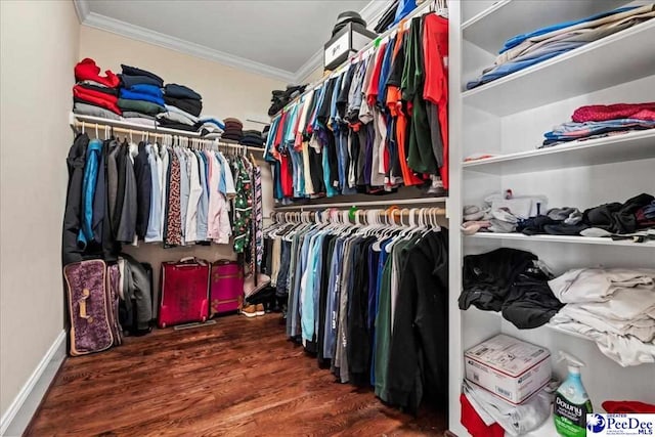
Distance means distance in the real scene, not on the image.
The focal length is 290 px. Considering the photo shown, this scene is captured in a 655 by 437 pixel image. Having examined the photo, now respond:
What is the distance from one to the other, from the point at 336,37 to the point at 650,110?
182 centimetres

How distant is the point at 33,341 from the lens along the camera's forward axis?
58.8 inches

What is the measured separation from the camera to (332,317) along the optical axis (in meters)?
1.73

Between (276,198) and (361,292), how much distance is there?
1.54m

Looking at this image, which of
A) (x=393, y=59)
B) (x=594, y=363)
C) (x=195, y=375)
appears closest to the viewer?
(x=594, y=363)

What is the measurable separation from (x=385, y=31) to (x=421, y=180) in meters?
1.08

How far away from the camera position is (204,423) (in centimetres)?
135

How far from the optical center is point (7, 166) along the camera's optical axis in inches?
48.0

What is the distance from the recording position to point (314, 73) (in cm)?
333

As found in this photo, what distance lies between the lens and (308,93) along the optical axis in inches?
92.0

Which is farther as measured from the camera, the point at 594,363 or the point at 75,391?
the point at 75,391

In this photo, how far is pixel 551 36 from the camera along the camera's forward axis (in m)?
1.03

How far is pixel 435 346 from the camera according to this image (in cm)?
133

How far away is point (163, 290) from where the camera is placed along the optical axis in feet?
8.44

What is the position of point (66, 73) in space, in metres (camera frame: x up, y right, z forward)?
(1.03, -1.85, 2.08)

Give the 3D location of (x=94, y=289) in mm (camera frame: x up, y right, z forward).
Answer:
(-510, -1680, 2125)

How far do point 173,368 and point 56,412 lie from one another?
545 millimetres

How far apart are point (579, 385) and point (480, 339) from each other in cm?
37

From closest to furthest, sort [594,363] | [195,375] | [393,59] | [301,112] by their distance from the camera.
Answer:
[594,363], [393,59], [195,375], [301,112]

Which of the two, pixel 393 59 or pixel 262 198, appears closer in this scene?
pixel 393 59

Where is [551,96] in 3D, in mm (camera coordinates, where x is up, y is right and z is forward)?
(511, 938, 1235)

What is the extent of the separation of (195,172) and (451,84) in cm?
213
